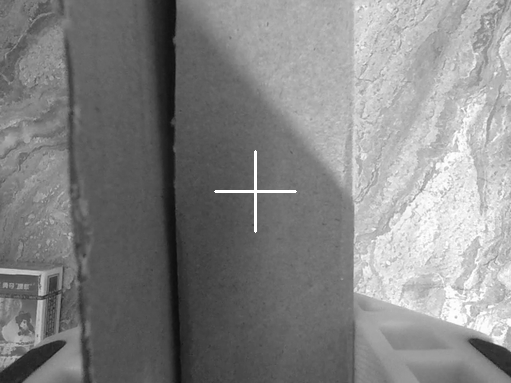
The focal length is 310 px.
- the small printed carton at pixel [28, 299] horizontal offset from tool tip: 16.0 centimetres to the left
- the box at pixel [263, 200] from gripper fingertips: 4.2 centimetres
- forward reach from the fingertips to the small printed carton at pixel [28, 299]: 8.8 centimetres
